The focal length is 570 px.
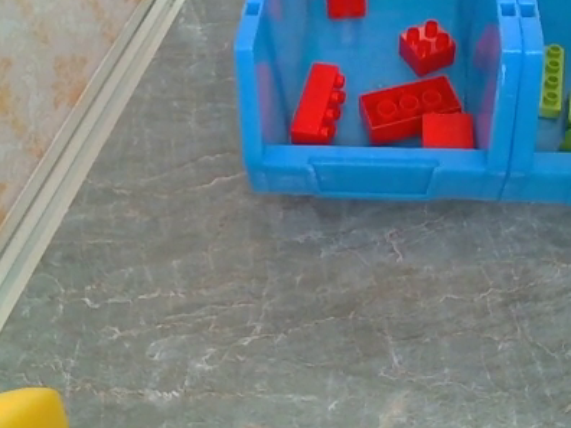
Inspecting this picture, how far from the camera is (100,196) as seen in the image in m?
0.408

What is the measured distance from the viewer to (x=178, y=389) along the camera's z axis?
1.075 feet

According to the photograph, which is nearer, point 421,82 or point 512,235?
point 512,235

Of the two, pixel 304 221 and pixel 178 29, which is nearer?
pixel 304 221

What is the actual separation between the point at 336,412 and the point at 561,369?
0.416 ft

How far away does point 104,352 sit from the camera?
1.136 feet

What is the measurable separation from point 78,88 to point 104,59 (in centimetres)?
3.8

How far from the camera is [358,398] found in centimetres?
31.0

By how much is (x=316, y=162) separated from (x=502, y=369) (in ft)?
0.516

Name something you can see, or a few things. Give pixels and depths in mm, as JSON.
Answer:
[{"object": "tray", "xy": [375, 169], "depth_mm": 326}, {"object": "metal frame rail", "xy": [74, 163], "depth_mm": 431}]

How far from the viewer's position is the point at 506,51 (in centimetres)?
27.9

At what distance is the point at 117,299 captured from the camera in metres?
0.364

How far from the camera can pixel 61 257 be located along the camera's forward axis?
38.6cm

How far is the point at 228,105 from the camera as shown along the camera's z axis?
437mm

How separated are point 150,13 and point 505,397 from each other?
45.0cm

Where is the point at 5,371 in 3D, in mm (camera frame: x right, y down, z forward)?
(-164, 93, 349)

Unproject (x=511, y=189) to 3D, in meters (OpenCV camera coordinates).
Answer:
(0.132, -0.014, 0.322)

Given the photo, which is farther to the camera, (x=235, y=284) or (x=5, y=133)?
(x=5, y=133)
